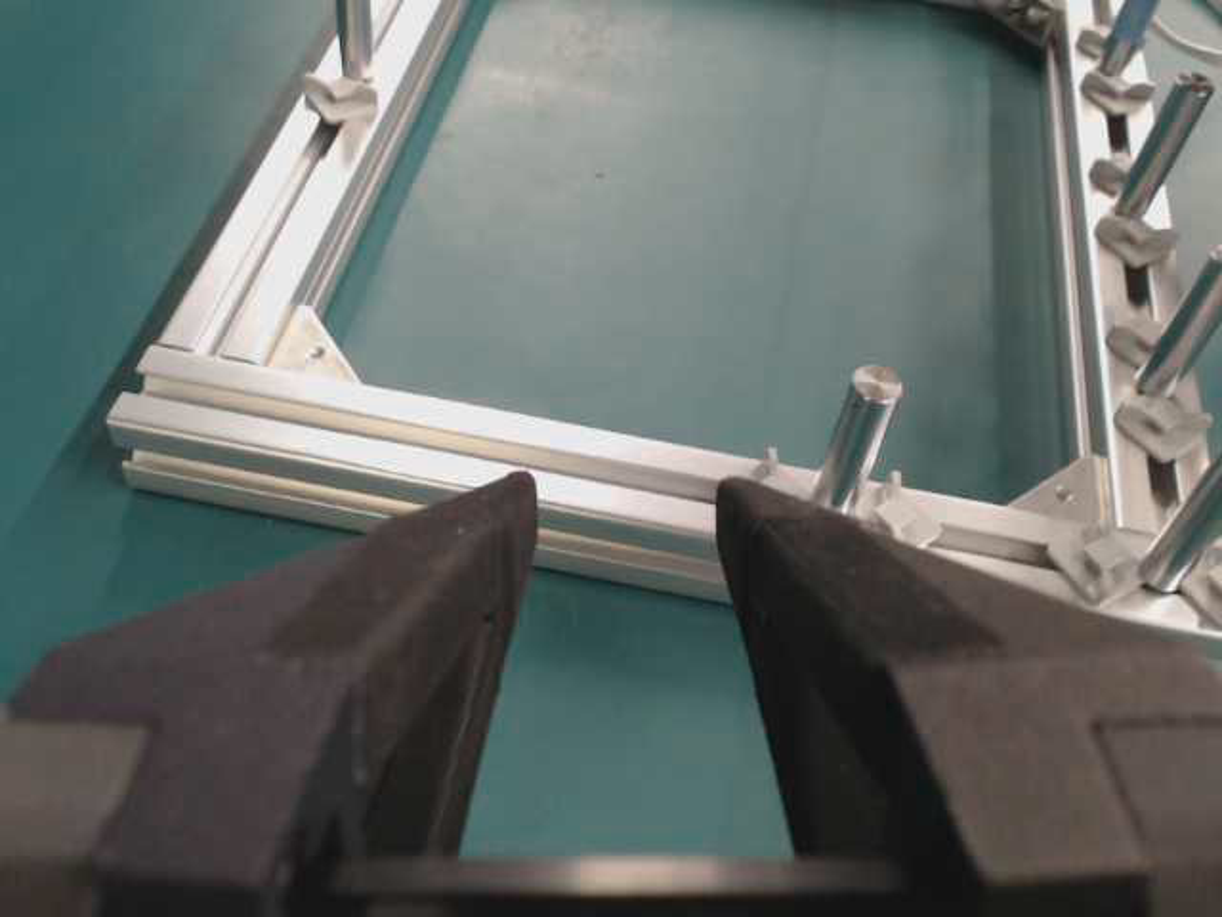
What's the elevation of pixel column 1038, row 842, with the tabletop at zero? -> Its height is 24.2 centimetres.
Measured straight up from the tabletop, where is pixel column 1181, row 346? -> It's 5.0 centimetres up.
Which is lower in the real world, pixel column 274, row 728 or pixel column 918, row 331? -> It's pixel column 918, row 331.
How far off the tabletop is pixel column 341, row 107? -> It's 3.3 centimetres up.
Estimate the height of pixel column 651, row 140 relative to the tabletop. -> Its height is 0.0 centimetres.
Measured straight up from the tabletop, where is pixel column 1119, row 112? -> Its height is 2.7 centimetres.
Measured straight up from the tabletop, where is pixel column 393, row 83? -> Its height is 2.5 centimetres.
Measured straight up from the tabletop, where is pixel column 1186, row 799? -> It's 24.2 centimetres up.
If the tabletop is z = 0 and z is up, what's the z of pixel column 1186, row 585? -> Its height is 3.2 centimetres.
